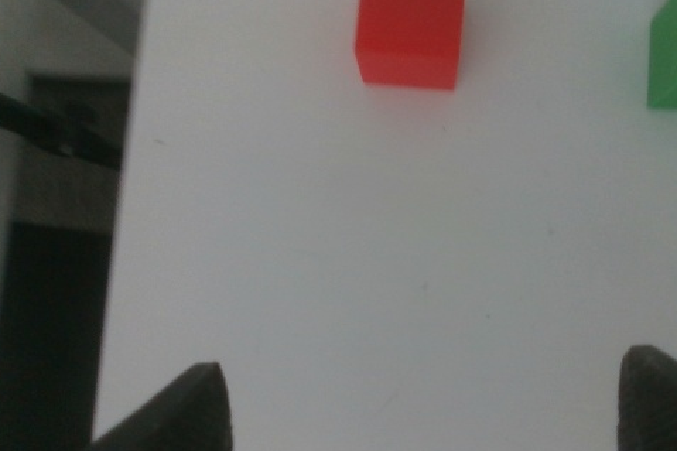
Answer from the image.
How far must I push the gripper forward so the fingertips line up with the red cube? 20.3 cm
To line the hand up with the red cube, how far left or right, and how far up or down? left 0.3 cm, up 4.8 cm
